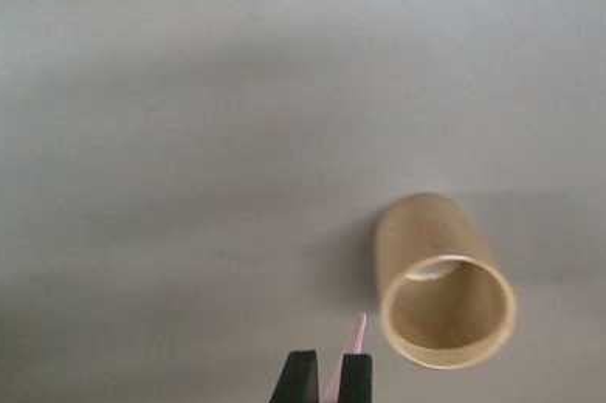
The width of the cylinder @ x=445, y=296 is 3.1 in.
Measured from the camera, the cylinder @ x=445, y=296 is 17.7 in away.
